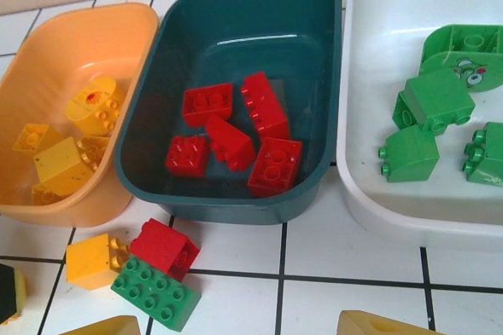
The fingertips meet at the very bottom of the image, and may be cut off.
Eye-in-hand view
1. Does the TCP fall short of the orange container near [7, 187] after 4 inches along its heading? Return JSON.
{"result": true}
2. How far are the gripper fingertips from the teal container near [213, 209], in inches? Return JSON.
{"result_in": 5.9}
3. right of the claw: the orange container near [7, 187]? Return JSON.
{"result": false}
